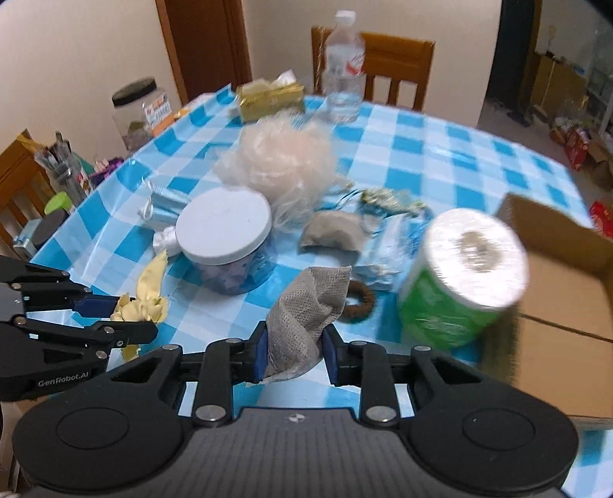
depth excess of pixel 365,37 over pixel 292,436: 68.4 centimetres
pixel 166,102 depth estimate: 47.3 centimetres
sensor-to-pixel 244,199 distance: 29.4 centimetres
pixel 291,236 z distance from camera: 35.4 centimetres
measured depth of pixel 368,334: 27.2 centimetres
